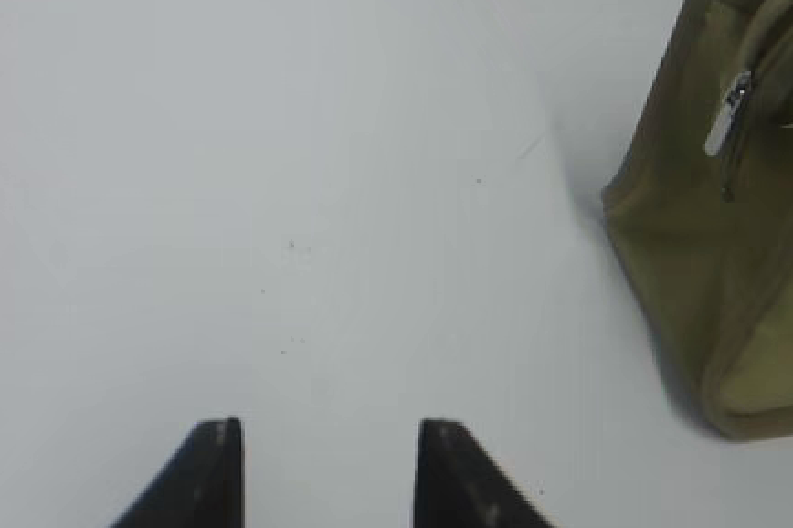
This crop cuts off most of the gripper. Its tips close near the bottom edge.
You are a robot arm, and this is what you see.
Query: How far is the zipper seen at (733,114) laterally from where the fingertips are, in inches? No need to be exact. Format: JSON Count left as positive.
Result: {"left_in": -7}
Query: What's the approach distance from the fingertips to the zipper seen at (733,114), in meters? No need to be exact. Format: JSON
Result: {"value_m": 0.27}
